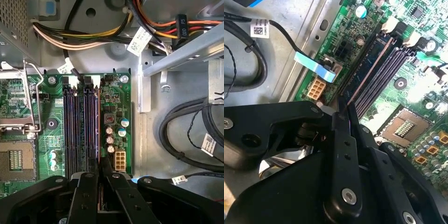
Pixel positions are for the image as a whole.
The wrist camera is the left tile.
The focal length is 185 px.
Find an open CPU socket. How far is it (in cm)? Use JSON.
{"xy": [16, 161], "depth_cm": 18.6}
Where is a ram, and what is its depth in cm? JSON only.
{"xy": [97, 130], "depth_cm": 17.1}
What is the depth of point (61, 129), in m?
0.186
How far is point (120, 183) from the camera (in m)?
0.108
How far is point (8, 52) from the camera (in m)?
0.134
